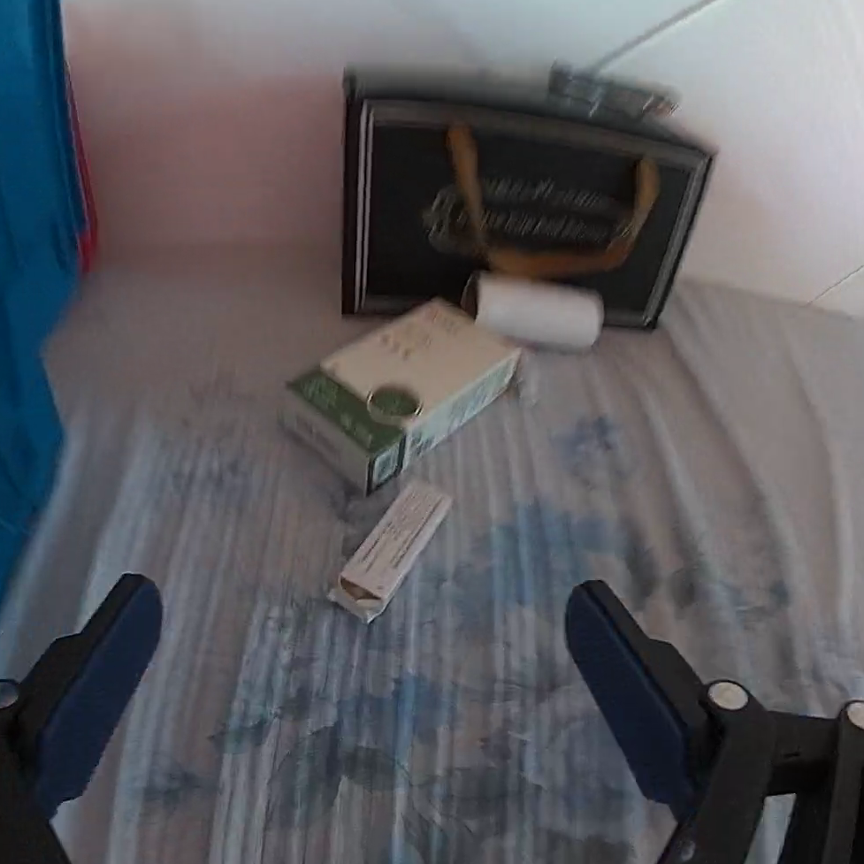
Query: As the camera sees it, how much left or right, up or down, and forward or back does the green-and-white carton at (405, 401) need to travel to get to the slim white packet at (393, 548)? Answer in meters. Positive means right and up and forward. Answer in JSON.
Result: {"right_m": -0.009, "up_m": -0.072, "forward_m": -0.044}
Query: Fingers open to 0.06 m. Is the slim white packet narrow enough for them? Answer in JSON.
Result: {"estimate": true}
